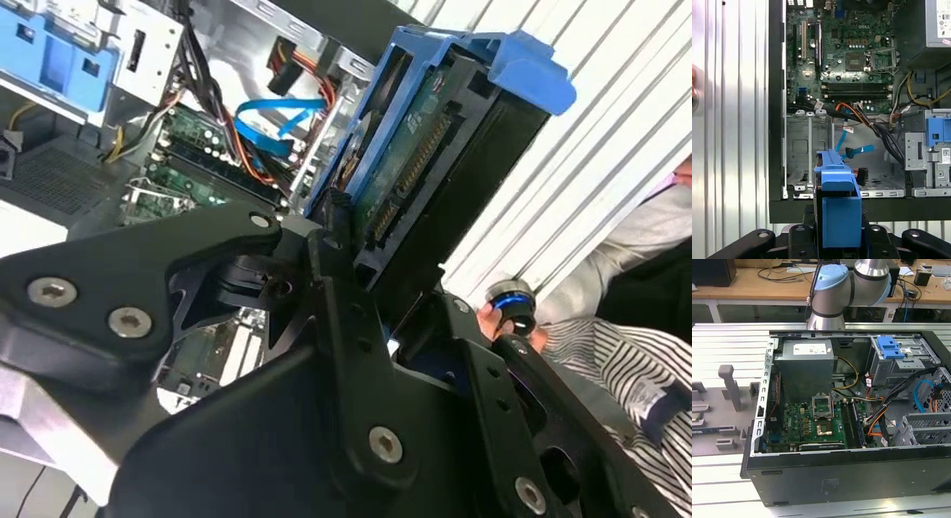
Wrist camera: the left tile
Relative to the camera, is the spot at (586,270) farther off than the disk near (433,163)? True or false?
True.
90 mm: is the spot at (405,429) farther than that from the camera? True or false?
False.
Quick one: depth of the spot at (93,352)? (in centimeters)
~6.1 cm.
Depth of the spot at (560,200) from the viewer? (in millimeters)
~519 mm.
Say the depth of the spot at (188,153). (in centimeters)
~45.9 cm.
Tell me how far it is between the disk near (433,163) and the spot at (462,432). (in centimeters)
~6.3 cm.
